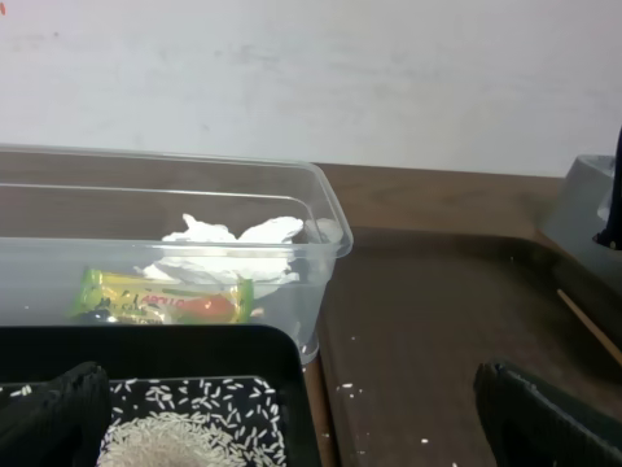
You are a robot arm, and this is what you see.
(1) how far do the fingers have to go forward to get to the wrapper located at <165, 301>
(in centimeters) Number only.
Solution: 14.7
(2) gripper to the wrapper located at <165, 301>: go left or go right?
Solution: left
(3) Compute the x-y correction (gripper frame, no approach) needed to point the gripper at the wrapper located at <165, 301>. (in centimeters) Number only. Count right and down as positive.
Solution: (-7.8, 8.2)
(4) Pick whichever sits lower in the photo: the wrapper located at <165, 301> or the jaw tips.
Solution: the jaw tips
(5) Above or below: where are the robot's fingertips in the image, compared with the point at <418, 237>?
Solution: below
